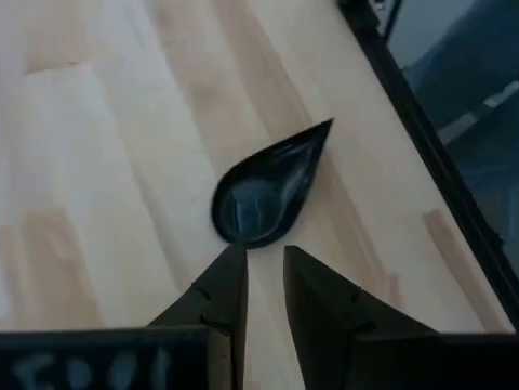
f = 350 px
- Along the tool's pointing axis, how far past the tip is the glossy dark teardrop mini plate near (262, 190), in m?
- 0.102 m.
